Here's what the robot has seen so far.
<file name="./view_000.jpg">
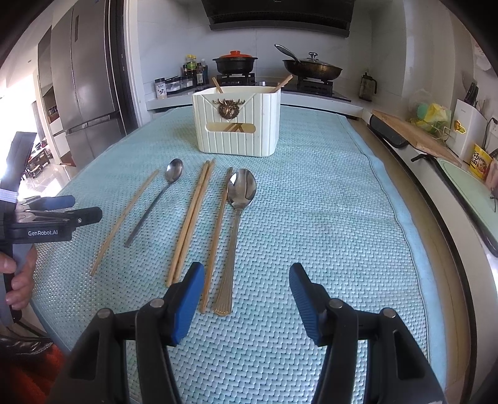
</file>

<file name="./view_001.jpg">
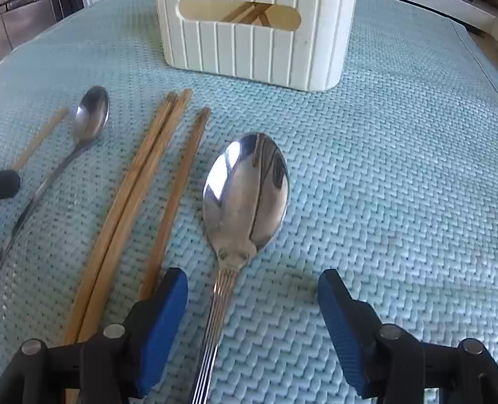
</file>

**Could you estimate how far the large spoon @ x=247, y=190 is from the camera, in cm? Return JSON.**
{"answer_cm": 13.3}

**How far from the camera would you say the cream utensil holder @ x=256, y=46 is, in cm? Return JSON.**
{"answer_cm": 19.6}

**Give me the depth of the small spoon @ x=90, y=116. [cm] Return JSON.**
{"answer_cm": 17.2}

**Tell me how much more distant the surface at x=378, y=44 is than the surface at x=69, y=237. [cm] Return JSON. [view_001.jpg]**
{"answer_cm": 15.5}

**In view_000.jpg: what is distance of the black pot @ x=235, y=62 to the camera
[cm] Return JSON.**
{"answer_cm": 76.0}

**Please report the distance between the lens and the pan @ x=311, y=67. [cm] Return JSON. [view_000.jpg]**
{"answer_cm": 65.8}

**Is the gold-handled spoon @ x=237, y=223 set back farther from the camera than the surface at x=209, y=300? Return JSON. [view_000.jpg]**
{"answer": true}

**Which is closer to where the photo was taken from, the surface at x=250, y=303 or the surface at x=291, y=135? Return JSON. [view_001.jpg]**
{"answer": "surface at x=250, y=303"}

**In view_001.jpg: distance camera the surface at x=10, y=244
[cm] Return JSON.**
{"answer_cm": 13.1}

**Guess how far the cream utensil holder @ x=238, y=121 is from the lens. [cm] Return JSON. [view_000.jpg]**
{"answer_cm": 31.0}

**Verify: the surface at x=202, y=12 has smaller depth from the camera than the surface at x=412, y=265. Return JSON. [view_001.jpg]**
{"answer": false}

